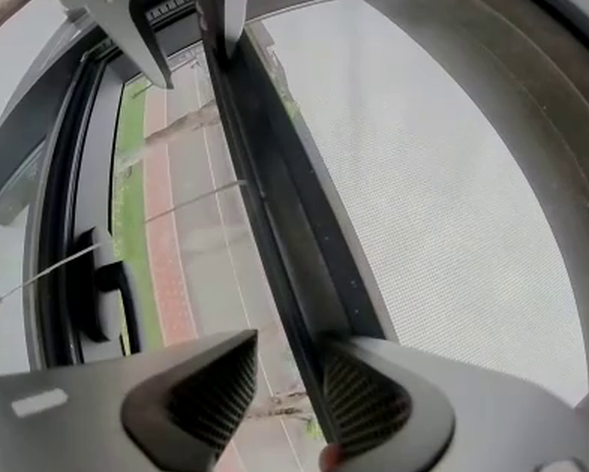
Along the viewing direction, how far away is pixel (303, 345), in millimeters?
100 mm

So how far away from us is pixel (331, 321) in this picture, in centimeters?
10.2 cm

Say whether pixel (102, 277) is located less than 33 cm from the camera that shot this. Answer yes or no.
yes

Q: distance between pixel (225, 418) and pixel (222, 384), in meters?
0.019 m

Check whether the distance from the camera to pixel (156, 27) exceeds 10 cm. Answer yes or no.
yes

